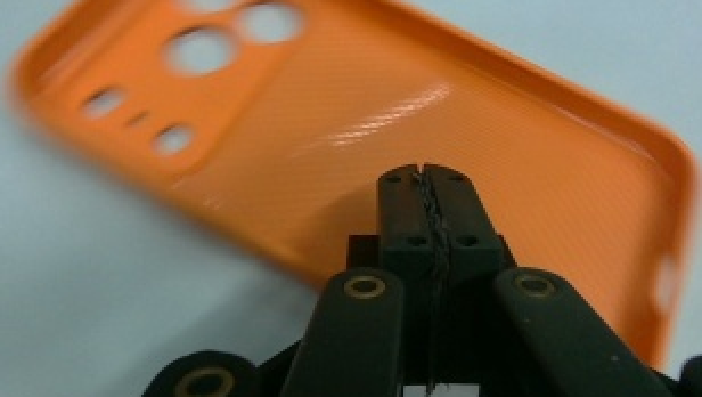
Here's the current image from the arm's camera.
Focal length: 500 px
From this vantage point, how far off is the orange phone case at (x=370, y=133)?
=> 0.117 m
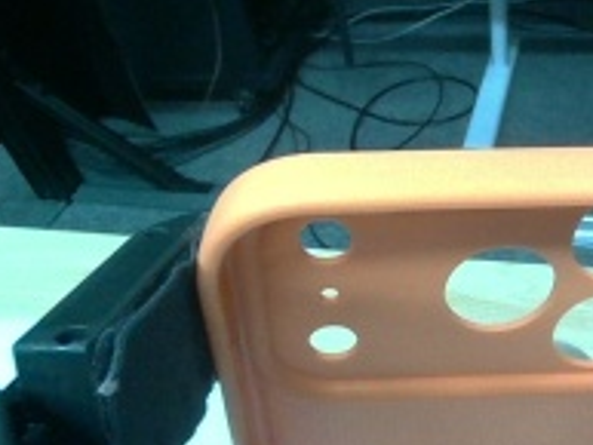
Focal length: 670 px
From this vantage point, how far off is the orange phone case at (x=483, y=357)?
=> 0.092 m
